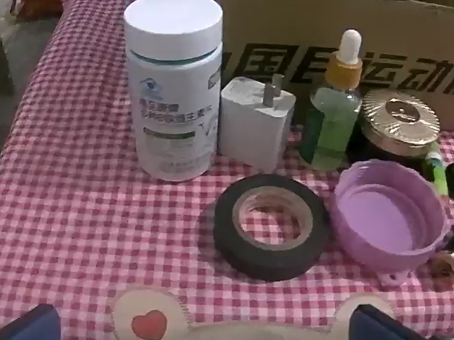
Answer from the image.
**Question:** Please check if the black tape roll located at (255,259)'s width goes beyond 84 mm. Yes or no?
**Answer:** no

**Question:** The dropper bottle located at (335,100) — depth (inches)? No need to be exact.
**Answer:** 10

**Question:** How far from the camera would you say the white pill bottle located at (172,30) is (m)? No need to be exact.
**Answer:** 0.21

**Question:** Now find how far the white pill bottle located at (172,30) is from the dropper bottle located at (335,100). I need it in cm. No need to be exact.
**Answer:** 11

